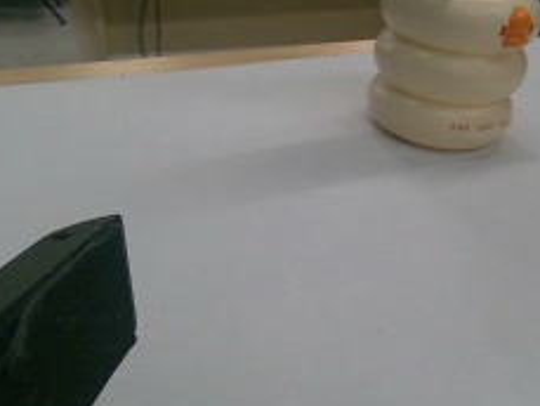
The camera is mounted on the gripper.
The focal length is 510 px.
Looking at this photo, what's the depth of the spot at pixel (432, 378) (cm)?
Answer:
Approximately 18.3 centimeters
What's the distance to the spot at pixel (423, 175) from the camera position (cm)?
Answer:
Approximately 31.3 centimeters
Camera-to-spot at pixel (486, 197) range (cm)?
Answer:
Approximately 29.4 centimeters
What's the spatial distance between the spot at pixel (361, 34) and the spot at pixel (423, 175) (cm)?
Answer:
Approximately 166.1 centimeters
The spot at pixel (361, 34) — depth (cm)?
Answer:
Approximately 184.7 centimeters
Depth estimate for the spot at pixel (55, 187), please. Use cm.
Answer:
Approximately 28.7 centimeters
